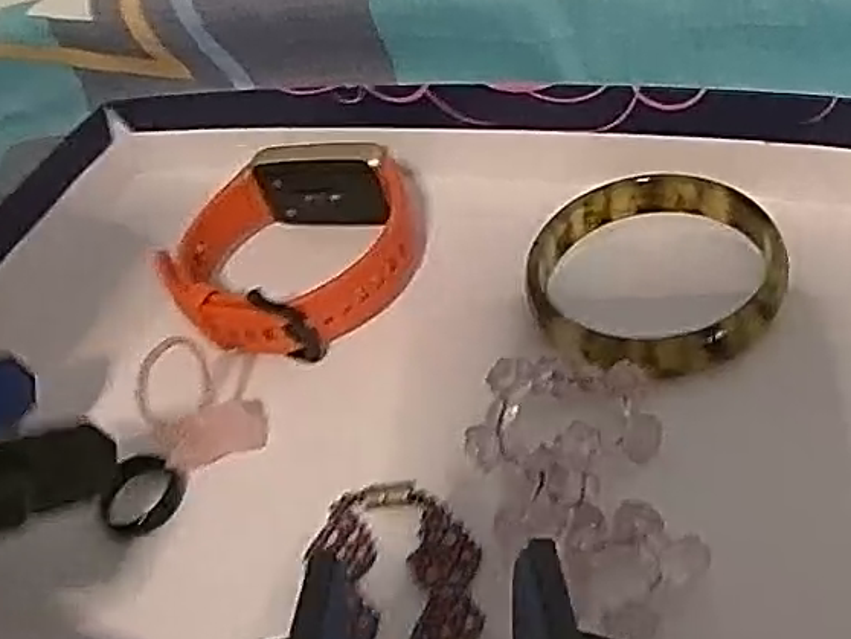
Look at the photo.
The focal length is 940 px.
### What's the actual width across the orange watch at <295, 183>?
6.6 cm

